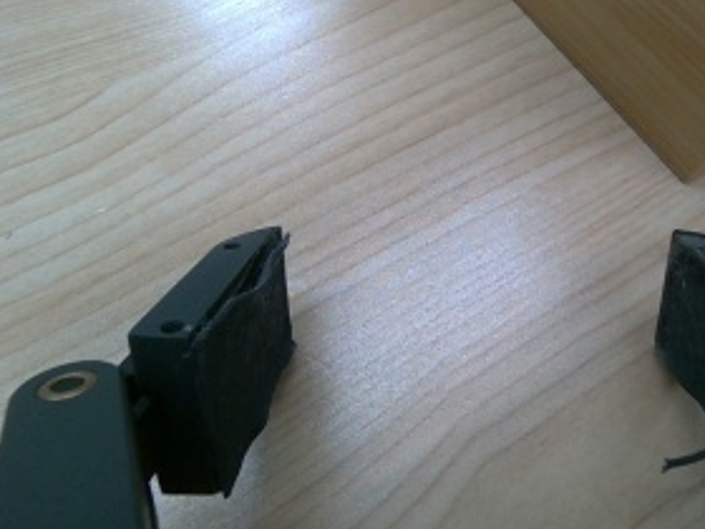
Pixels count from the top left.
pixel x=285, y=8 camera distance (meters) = 0.153
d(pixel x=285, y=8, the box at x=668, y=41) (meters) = 0.099
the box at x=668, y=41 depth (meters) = 0.103
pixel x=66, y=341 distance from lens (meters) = 0.115
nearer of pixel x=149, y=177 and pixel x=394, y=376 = pixel x=394, y=376
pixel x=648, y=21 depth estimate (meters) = 0.105
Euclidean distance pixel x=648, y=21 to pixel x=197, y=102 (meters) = 0.105
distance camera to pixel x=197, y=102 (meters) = 0.140
